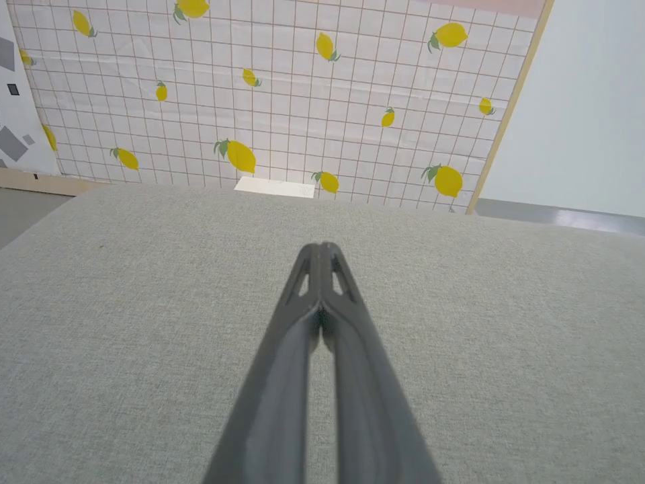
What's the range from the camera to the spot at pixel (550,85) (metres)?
around 0.959 metres
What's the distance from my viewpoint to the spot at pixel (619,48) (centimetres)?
around 89.8 centimetres
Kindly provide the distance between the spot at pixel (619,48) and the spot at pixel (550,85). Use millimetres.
around 197 millimetres
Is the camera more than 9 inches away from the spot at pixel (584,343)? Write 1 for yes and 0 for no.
1
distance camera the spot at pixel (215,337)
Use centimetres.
around 24.6 centimetres
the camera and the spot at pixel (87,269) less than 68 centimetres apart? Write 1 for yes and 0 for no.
1
